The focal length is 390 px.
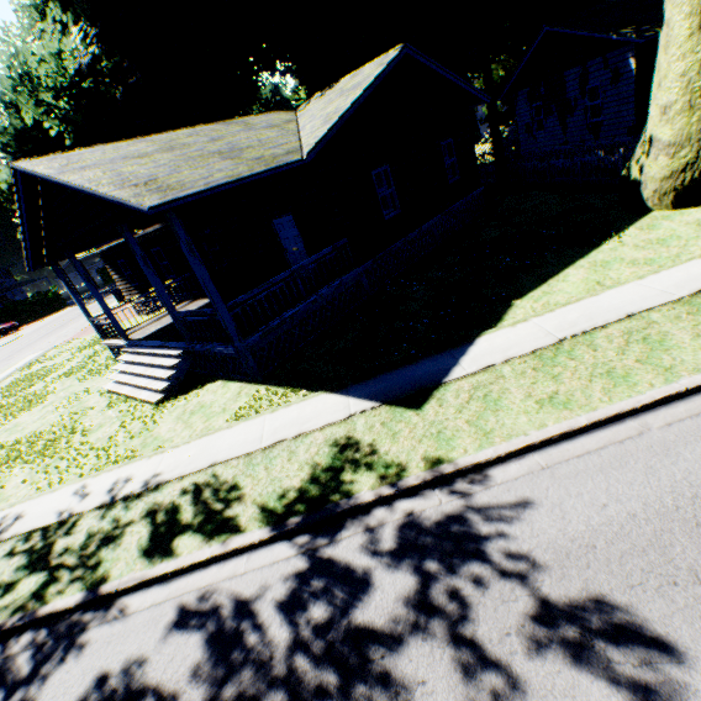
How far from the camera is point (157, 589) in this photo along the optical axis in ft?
17.1

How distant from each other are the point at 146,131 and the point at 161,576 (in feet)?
88.5

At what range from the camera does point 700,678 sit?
8.78 ft

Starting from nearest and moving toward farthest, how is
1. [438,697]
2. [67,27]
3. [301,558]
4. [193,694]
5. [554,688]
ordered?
[554,688] < [438,697] < [193,694] < [301,558] < [67,27]

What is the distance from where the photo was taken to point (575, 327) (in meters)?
7.16

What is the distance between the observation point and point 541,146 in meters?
24.3

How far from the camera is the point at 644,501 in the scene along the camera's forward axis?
396 cm

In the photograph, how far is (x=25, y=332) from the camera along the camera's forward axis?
139 feet

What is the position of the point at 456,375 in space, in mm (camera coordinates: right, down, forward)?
(1927, 475, 7107)

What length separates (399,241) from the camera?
47.1 ft

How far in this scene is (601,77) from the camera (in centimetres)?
1805

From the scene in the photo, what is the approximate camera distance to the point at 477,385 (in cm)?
660

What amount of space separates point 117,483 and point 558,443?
7.97m

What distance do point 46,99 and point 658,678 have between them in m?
29.4

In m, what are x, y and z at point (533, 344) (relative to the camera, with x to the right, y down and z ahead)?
(3.36, -0.09, 7.13)

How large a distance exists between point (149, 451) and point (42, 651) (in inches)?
165

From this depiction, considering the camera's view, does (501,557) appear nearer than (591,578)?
No

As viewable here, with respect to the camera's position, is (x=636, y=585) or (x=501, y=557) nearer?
(x=636, y=585)

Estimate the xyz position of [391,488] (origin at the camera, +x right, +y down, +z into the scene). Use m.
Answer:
(0.56, 1.86, 5.21)

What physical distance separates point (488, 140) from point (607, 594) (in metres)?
60.2

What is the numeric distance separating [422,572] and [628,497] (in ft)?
7.67

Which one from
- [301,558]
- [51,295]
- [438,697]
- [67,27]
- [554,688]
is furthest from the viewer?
[51,295]

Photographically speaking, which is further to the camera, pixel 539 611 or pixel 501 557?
pixel 501 557
